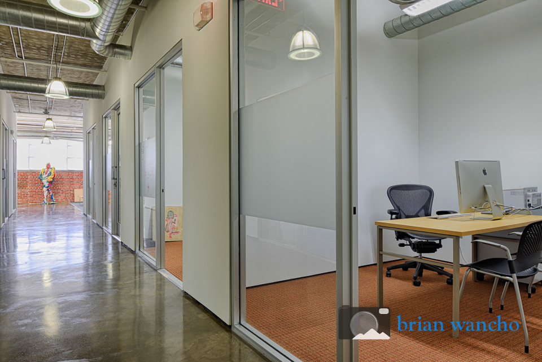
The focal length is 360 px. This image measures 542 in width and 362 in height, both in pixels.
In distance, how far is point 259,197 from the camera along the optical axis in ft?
8.59

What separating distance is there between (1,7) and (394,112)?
529 centimetres

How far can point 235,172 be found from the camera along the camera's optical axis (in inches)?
112

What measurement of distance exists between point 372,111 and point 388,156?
0.67 metres

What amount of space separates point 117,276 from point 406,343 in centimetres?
337

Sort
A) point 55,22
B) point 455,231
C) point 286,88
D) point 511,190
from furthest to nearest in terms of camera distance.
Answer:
point 55,22 > point 511,190 > point 455,231 > point 286,88

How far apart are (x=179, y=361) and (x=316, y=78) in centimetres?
196

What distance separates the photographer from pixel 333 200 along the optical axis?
1.95m

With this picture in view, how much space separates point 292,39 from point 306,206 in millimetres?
1085

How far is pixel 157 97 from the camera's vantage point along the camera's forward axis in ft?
14.9

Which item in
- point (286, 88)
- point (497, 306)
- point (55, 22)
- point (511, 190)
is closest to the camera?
point (286, 88)

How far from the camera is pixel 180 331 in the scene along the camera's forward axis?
2.81 meters

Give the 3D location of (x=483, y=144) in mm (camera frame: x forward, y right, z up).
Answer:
(4684, 2730, 464)

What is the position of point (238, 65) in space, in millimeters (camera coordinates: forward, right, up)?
(2852, -254, 901)

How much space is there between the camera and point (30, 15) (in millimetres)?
4715

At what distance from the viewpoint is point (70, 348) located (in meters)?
2.53

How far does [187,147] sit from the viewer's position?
368cm

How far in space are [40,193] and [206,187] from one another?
1878 cm

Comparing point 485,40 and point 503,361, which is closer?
point 503,361

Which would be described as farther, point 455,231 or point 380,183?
point 380,183

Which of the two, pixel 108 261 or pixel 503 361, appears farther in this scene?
pixel 108 261

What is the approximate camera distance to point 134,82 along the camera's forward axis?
5.67m

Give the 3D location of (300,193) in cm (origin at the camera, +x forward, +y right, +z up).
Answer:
(218, 18, -7)
